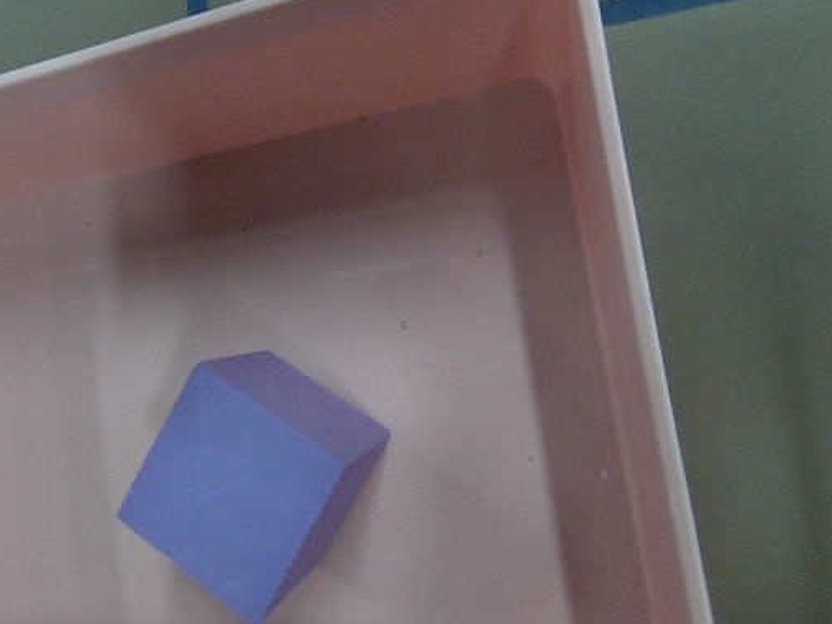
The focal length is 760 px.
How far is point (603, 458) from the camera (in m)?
0.268
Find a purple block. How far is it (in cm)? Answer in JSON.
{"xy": [258, 465], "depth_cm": 24.5}
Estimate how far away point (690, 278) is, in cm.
26.6
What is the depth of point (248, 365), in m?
0.278
